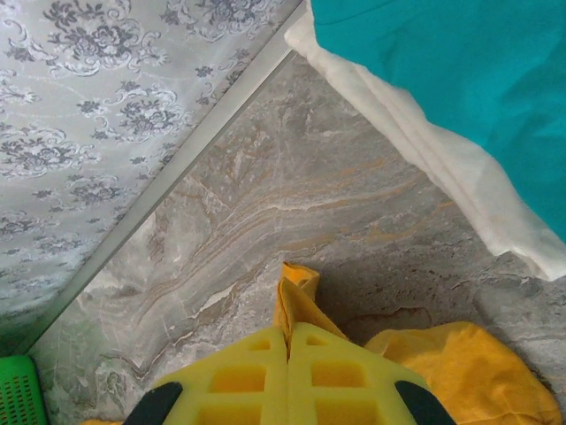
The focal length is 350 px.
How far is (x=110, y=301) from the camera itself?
0.410 meters

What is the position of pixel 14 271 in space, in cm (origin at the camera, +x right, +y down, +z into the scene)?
(-32.3, 7.0, 40.9)

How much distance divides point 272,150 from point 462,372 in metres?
0.176

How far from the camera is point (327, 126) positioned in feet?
0.722

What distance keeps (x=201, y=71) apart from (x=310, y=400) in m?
0.257

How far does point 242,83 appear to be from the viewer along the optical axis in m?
0.272

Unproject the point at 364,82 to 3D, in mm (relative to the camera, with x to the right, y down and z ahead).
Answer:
(44, -72, 190)

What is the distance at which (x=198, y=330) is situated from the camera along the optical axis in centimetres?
31.1

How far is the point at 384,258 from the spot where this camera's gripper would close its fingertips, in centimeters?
12.4

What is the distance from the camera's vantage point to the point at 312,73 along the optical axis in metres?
0.225

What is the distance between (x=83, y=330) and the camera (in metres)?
0.459

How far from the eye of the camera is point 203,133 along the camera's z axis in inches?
11.85

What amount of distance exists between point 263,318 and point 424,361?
4.80 inches

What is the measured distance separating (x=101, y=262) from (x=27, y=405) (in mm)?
312

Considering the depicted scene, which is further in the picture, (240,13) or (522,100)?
(240,13)

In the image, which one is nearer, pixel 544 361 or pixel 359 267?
pixel 544 361

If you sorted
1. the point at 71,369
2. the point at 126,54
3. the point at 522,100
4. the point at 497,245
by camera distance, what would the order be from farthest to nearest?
1. the point at 71,369
2. the point at 126,54
3. the point at 497,245
4. the point at 522,100

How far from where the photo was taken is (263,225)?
258mm

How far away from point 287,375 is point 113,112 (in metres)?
0.257

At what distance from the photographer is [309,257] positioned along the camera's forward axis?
23.4cm

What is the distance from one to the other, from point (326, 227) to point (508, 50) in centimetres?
13.2

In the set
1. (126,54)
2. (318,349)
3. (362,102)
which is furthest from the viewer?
(126,54)

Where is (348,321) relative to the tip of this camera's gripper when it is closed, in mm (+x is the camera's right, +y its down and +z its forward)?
(40, 34, 126)

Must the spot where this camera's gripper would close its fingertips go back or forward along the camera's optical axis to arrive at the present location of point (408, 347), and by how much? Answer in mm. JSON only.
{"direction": "forward", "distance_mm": 90}

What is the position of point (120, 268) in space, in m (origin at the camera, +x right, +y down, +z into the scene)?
(-0.185, 0.063, 0.389)

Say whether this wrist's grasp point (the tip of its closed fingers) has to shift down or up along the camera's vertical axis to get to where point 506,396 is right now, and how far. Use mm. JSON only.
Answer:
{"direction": "down", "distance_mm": 51}

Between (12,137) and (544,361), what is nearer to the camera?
(544,361)
